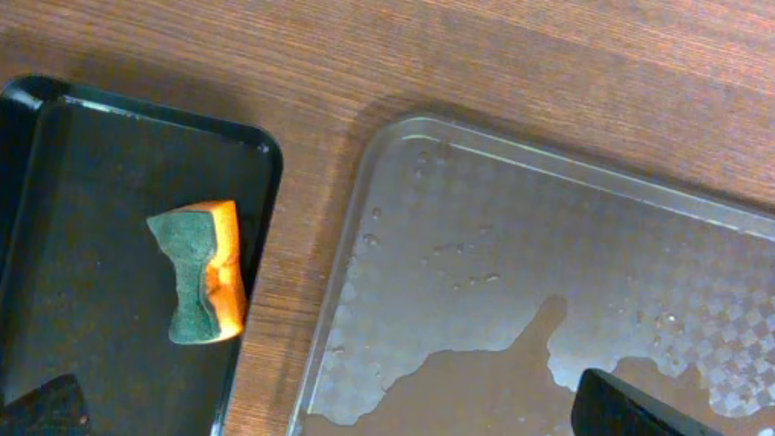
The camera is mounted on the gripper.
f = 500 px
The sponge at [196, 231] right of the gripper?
No.
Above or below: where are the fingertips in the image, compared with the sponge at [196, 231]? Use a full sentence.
The fingertips appear below the sponge at [196, 231] in the image.
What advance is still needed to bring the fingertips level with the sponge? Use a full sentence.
For the fingertips to be even with the sponge, the arm must advance 21.8 centimeters.
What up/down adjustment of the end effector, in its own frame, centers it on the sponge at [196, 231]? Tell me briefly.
It's 7.4 centimeters down.
